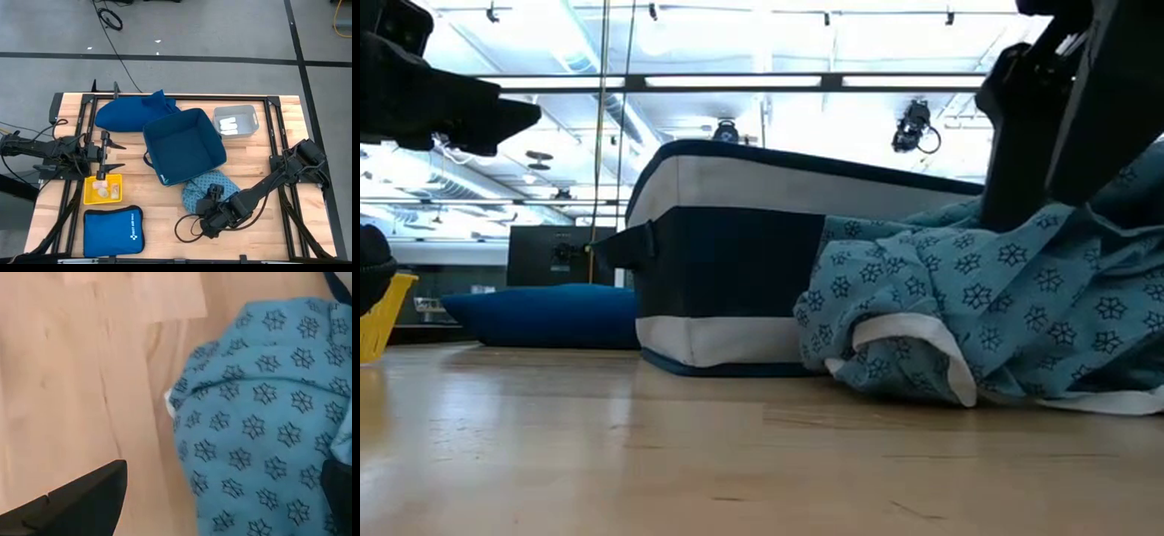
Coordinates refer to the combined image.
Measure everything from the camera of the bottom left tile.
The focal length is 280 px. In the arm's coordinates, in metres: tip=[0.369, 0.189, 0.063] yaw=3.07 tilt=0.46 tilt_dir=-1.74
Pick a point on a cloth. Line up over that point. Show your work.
Cloth: at (274, 421)
Going straight down, the gripper lands at: (228, 468)
Gap right in the image ~ 0.017 m
Gap up in the image ~ 0.019 m
Image right, in the arm's axes = (cos(yaw), sin(yaw)) = (cos(3.07), sin(3.07)) = (-0.997, 0.072)
Image up, in the arm's axes = (-sin(yaw), cos(yaw)) = (-0.072, -0.997)
Move = gap right * image right + gap up * image up = 0.017 * (-0.997, 0.072) + 0.019 * (-0.072, -0.997) = (-0.018, -0.018) m
Target = tip + move = (0.369, 0.189) + (-0.018, -0.018) = (0.351, 0.171) m
Distance to move = sqrt((-0.018)**2 + (-0.018)**2) = 0.025 m
Lined up before moving (within 0.02 m)? 0.025 >= 0.02, so no
